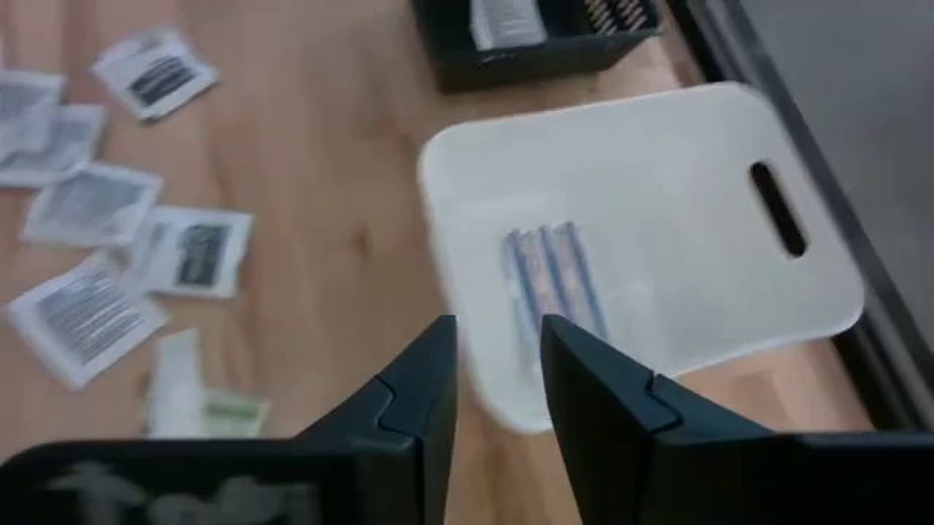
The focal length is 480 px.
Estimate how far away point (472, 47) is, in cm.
33.0
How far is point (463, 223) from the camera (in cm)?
29.0
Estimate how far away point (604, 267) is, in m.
0.294
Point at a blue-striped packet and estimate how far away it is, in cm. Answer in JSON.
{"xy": [562, 239], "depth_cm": 29.4}
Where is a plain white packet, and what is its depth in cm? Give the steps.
Location: (82, 318)
Opposite edges: (56, 276), (118, 358)
Size in pixels = √((118 - 56)² + (358 - 276)²) = 103 px
Real size ≈ 5.5 cm
Distance = focal length × real size / size in pixels = 480 × 5.5 / 103 = 25.6 cm
